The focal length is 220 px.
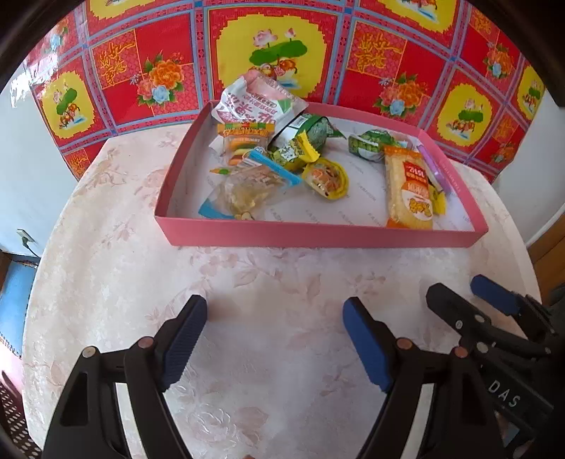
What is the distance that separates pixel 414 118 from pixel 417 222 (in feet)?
0.636

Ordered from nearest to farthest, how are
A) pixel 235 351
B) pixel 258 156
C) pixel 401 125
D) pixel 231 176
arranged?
pixel 235 351 → pixel 231 176 → pixel 258 156 → pixel 401 125

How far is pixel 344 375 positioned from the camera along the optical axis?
10.2 cm

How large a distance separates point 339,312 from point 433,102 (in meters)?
0.296

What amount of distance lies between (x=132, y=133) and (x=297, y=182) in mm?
239

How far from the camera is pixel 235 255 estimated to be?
139 millimetres

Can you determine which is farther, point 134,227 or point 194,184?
point 194,184

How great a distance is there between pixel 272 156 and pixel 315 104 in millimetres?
113

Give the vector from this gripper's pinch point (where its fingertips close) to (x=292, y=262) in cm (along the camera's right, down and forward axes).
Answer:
(1.2, -2.1, 0.8)

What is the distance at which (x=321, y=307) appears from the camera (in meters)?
0.124

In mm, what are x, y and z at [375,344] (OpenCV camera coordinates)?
(40, 41, 71)

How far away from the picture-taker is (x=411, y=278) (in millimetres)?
137

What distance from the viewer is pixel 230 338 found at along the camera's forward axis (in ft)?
0.367

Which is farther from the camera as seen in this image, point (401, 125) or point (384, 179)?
point (401, 125)

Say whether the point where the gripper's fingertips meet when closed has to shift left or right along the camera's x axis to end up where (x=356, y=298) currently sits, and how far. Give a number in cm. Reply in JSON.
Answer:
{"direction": "right", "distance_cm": 4.5}

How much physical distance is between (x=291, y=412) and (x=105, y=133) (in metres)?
0.377

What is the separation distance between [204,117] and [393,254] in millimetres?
219

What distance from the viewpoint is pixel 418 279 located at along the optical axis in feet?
0.448

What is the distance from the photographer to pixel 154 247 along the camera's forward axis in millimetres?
137

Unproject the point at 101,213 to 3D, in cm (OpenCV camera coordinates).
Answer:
(-15.6, -2.5, 14.9)

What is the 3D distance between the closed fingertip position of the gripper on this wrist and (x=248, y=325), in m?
0.024

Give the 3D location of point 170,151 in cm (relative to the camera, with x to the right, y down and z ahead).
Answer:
(-10.9, -9.3, 19.5)

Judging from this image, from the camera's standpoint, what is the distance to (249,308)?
0.122m

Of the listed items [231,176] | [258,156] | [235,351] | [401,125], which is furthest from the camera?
[401,125]

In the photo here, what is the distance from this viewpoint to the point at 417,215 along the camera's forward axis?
0.138 meters

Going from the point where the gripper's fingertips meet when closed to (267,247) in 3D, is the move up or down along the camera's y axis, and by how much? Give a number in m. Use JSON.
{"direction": "up", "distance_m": 0.030}

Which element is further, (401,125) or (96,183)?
(401,125)
